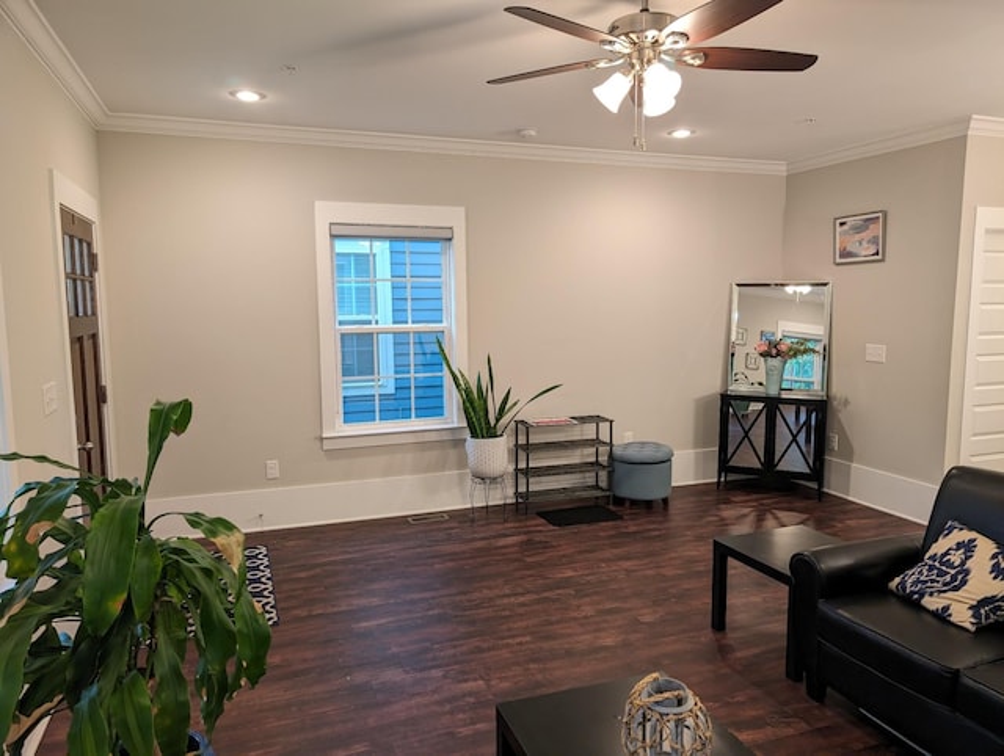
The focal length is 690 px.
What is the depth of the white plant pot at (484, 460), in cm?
472.3
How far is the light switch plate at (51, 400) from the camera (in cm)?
282.7
